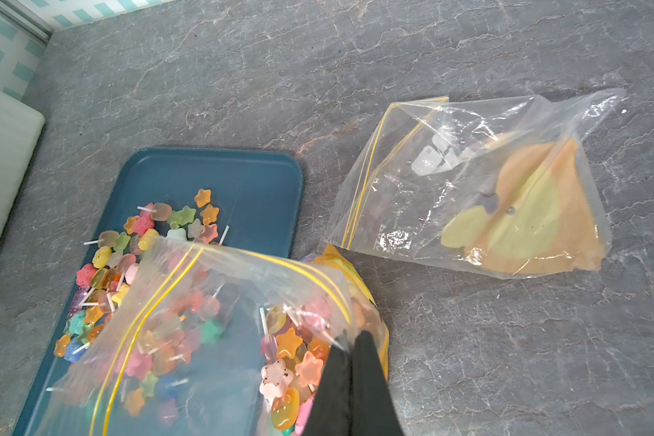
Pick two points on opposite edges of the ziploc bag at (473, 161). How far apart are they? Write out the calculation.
Actual span ≈ 16.3 cm
Opposite edges: (471, 101), (479, 272)
Span in the image = √((479 − 471)² + (272 − 101)²) = 171 px
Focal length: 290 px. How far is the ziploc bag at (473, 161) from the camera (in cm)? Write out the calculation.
Distance from the camera = focal length × actual span ÷ span in the image = 290 × 16.3 ÷ 171 = 27.6 cm
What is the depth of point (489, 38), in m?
0.323
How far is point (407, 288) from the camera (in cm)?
26.0
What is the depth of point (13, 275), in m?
0.394
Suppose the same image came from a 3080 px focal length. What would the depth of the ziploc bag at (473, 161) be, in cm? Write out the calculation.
Distance from the camera = focal length × actual span ÷ span in the image = 3080 × 16.3 ÷ 171 = 293.6 cm
